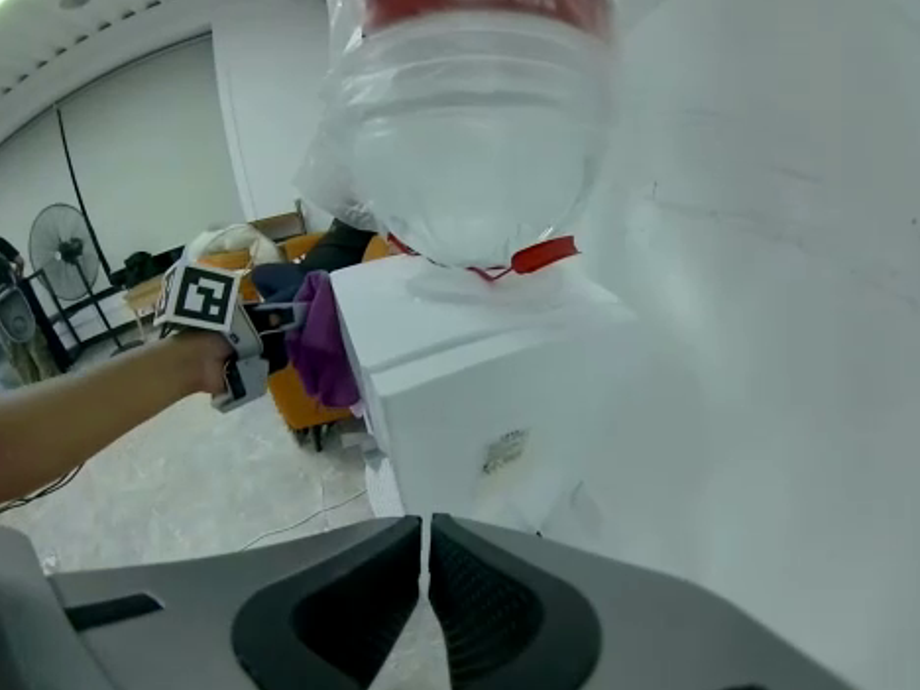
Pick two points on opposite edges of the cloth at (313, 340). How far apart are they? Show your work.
Physical span ≈ 17.3 cm
Endpoints: (300, 286), (331, 406)
Span in the image = sqrt((331 - 300)^2 + (406 - 286)^2) = 124 px
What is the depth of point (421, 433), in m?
0.226
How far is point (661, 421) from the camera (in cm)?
35.4
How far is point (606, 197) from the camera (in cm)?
33.4
